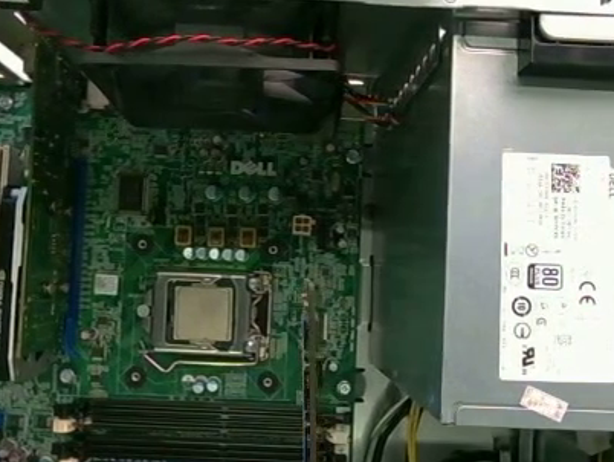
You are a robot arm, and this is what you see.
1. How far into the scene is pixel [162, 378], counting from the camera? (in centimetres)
~33.6 centimetres
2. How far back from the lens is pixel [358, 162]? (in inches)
~13.9 inches
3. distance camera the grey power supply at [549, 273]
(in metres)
~0.211 metres
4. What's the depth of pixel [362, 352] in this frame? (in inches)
~14.0 inches
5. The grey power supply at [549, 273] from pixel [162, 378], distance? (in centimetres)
~21.7 centimetres
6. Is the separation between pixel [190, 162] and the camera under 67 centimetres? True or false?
True
